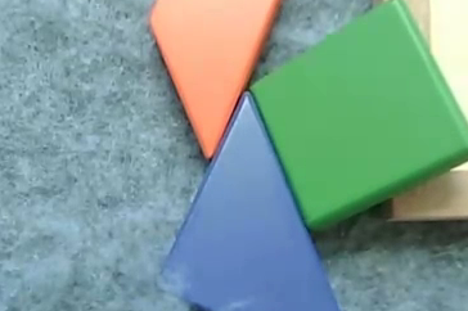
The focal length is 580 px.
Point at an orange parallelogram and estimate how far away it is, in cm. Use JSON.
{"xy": [220, 23], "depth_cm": 12.6}
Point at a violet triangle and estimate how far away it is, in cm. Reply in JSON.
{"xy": [261, 252], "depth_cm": 12.0}
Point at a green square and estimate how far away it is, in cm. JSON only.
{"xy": [361, 113], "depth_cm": 11.5}
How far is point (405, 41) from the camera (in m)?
0.11
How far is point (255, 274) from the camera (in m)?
0.12
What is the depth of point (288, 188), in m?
0.12
